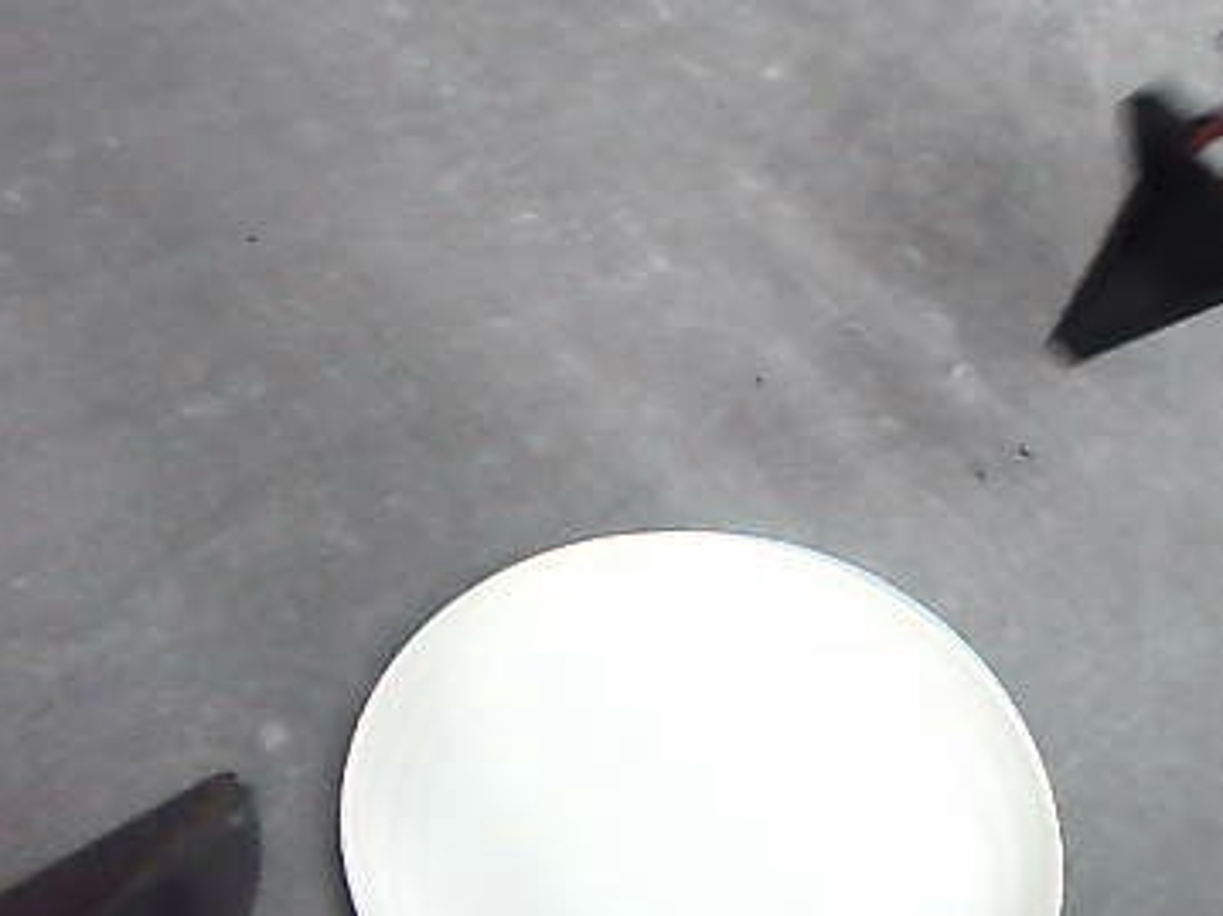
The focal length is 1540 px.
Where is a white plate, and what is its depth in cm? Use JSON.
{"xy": [700, 835], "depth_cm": 46.3}
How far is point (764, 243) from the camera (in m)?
0.657
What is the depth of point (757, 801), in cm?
47.4
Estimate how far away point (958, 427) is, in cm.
60.0
